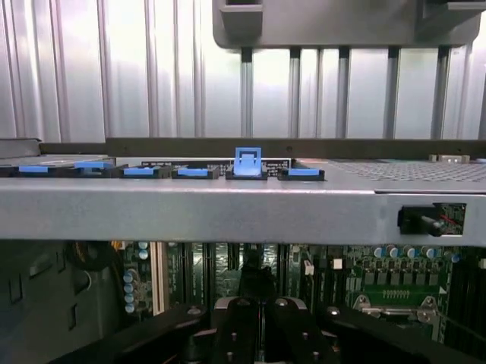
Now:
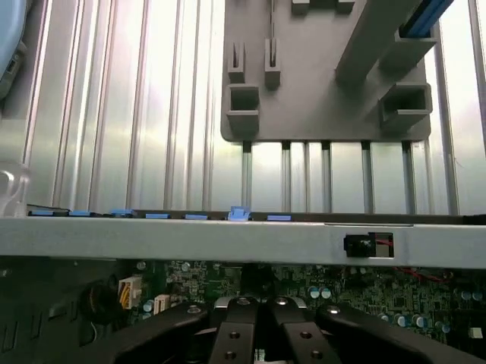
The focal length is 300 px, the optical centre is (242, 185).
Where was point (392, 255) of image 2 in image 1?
[461, 232]
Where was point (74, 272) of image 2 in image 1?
hidden
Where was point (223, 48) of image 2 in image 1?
out of view
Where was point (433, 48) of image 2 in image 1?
out of view
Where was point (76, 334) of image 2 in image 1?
[68, 282]
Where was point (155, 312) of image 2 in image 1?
[152, 250]
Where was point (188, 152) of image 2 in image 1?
[174, 62]
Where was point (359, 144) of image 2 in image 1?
[386, 51]
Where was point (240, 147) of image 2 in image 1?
[238, 56]
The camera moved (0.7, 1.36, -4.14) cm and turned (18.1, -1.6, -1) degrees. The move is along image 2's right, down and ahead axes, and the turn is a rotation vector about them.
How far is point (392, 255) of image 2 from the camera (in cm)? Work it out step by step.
Same point in image 1: (461, 232)
Lens distortion: small
Without the rotation = (461, 232) rotated by (-18.1, 1.6, 1) degrees = (498, 345)
Shift in x = 498 − 392 = 106 px
Pixels from centre = 498 − 242 = 256 px
Depth = (focal length × move right − pixels from centre × move ahead) / shift = (300 × 0.7 − 256 × (-4.14)) / 106 = (210 − (-1059.84)) / 106 = 1269.84 / 106 = 12.0 cm
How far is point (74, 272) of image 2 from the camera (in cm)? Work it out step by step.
Same point in image 1: hidden, so can't triangulate
Depth by eye ≈ 20.5 cm
